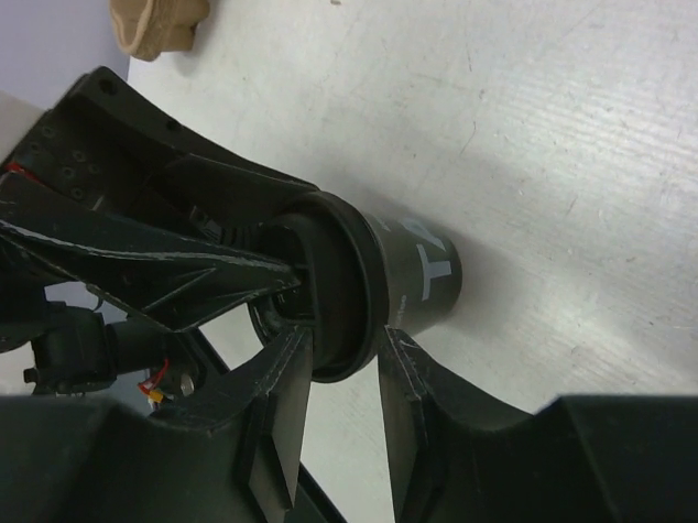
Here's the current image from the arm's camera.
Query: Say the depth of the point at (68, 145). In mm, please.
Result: Around 188 mm.
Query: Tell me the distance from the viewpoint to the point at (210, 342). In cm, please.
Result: Around 46.8 cm.
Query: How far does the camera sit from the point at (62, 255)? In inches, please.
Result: Around 6.9 in.
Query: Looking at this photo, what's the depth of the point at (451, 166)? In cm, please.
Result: Around 25.2 cm.
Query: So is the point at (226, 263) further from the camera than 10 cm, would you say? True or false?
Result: True.
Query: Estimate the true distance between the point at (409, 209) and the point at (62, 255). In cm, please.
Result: Around 18.7 cm.
